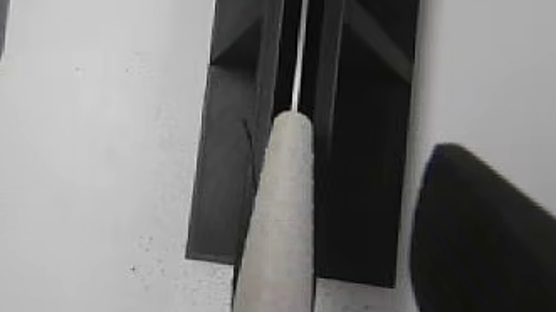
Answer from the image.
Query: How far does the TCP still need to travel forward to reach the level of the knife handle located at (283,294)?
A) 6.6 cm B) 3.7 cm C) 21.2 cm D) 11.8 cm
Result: B
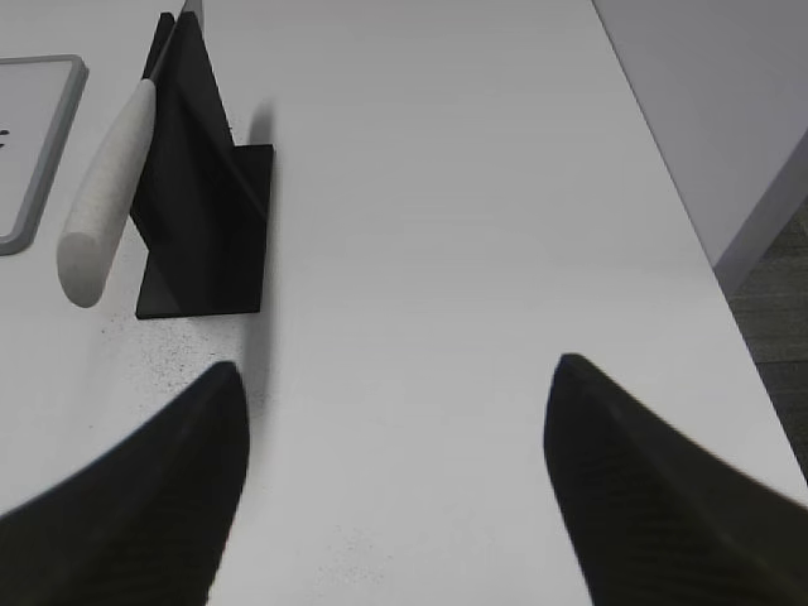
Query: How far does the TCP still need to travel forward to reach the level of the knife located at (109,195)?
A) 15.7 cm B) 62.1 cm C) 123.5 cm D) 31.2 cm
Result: A
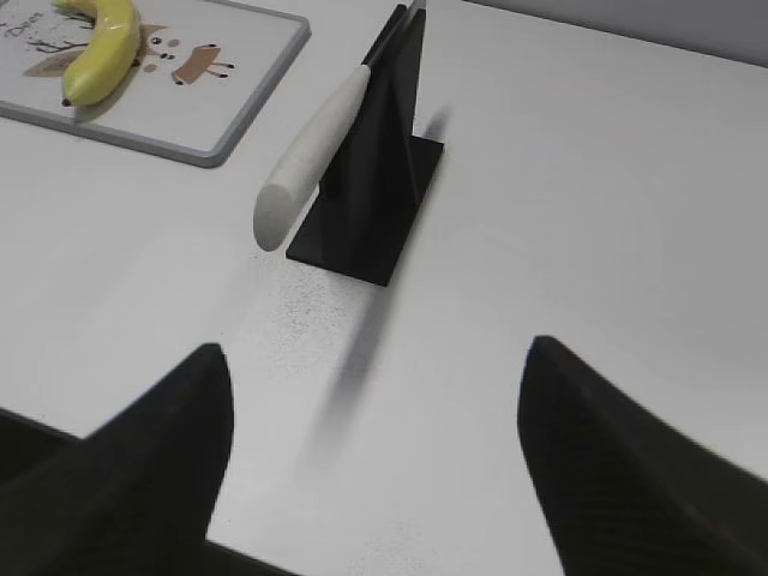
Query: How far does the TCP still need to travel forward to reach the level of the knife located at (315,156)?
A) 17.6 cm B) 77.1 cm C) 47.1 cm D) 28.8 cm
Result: A
